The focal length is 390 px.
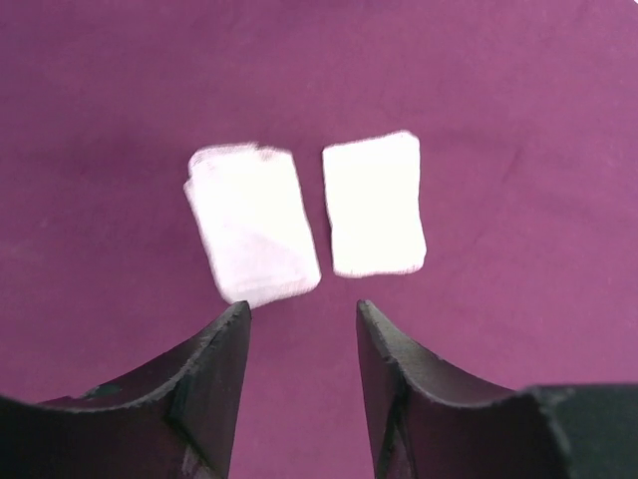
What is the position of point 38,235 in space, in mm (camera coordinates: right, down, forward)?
(-123, -3, 165)

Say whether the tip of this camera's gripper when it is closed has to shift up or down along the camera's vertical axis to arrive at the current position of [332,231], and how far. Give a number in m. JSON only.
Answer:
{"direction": "up", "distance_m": 0.030}

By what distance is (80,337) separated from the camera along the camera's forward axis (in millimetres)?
177

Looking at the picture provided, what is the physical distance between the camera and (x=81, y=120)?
15.9cm

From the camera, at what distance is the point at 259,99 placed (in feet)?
0.572

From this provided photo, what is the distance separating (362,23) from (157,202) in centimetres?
12.5

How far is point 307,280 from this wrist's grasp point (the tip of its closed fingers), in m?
0.044

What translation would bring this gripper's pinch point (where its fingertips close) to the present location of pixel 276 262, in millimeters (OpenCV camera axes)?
(-15, -15, 39)

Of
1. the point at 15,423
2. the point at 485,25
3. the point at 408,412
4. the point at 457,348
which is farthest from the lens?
the point at 457,348

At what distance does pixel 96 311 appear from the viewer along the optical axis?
176 millimetres

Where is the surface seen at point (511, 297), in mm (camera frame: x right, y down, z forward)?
(111, 33, 230)

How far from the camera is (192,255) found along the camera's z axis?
0.597 feet

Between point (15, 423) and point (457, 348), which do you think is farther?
point (457, 348)

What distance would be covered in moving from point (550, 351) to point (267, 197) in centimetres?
20.2

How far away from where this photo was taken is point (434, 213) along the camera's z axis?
0.207 m

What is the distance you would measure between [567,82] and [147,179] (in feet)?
0.735

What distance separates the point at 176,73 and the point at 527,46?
176 mm

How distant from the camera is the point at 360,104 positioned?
186mm

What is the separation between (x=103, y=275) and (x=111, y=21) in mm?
107

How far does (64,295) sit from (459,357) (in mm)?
209

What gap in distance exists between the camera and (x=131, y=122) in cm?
16.4

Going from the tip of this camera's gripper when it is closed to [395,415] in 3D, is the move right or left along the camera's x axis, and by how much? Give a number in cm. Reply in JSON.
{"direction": "right", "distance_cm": 2.2}

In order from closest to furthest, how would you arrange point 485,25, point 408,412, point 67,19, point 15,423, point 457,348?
1. point 15,423
2. point 408,412
3. point 67,19
4. point 485,25
5. point 457,348

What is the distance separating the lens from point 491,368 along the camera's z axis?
236 millimetres

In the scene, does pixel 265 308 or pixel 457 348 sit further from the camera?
pixel 457 348

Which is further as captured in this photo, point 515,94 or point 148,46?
point 515,94

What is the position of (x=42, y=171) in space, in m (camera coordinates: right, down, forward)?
(-0.118, -0.030, 0.160)
